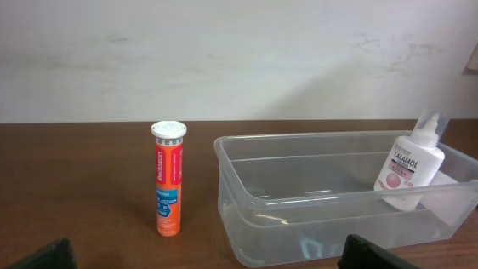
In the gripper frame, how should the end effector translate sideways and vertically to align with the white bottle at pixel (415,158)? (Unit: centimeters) 27.4 right, 9.5 down
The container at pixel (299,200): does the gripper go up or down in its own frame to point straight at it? down
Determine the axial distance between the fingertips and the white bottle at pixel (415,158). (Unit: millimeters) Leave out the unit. 256
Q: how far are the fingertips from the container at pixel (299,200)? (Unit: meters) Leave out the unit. 0.178
